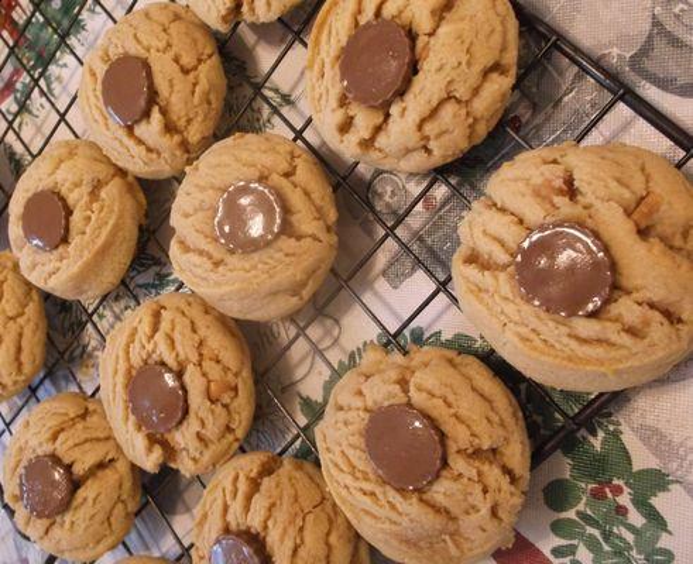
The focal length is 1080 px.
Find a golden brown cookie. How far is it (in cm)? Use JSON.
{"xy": [267, 212], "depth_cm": 37.1}
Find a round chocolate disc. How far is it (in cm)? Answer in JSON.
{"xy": [565, 270], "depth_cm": 31.5}
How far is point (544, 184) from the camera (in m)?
0.325
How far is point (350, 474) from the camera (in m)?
0.354
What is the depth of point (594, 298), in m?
0.314
